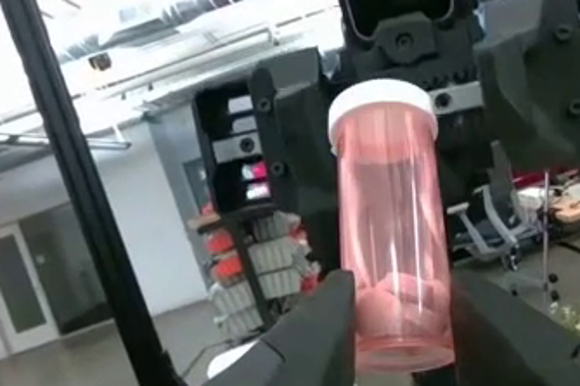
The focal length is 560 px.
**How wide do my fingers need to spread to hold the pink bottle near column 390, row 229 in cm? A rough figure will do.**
That'd be about 2cm.

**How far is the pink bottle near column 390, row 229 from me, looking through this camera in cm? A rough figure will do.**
Maybe 11cm.

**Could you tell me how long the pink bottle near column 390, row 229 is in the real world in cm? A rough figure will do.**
close to 6cm

